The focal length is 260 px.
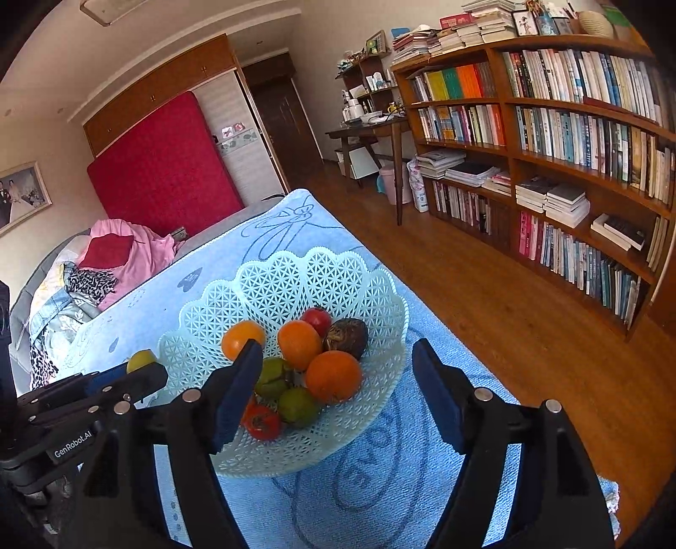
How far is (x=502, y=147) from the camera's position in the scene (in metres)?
0.94

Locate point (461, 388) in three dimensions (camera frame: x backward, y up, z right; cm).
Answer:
(-7.5, -3.8, 4.3)

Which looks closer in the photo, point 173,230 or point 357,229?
point 357,229

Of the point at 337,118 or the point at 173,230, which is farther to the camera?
the point at 337,118

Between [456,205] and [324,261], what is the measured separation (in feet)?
5.32

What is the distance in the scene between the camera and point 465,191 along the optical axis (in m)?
1.40

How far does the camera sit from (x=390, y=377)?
142mm

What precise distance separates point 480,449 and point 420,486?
102mm

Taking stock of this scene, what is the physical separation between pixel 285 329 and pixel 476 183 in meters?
1.44

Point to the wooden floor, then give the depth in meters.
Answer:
(486, 304), 1.017 meters

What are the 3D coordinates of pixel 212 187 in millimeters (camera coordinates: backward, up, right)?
(-2715, 1060, -1448)

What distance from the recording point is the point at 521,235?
42.49 inches

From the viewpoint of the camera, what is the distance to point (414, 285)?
1.28 meters

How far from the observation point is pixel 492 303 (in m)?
1.01

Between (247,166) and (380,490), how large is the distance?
11.538ft

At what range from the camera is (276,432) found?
147 millimetres

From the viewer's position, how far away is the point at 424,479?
4.46 inches

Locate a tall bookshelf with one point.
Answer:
(570, 148)
